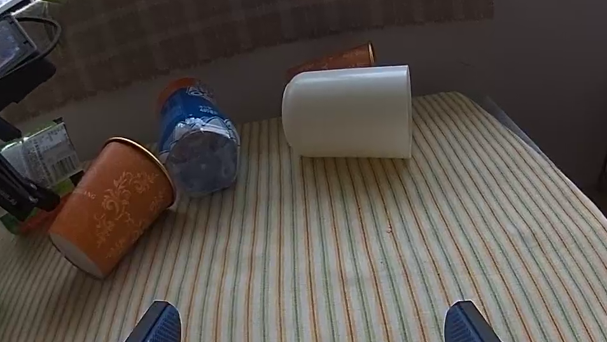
Considering only the image's vertical axis, to reach the white cup seen at (357, 111), which way does the orange paper cup seen at (124, 192) need to move? Up
Is the white cup seen at (357, 111) wider than what fits between fingers that open to 13 cm? Write 1 for yes and 0 for no. 0
Can you tell me if the white cup seen at (357, 111) is right or left of the orange paper cup seen at (124, 192) in this shot? Right
Moving the orange paper cup seen at (124, 192) toward the plaid cloth seen at (181, 8): up or down, as seen in the picture? Up
Would getting the orange paper cup seen at (124, 192) to the plaid cloth seen at (181, 8) involve moving it closer to the camera or farther from the camera? Farther
Horizontal direction for moving the white cup seen at (357, 111) to the plaid cloth seen at (181, 8)? (left/right) Left
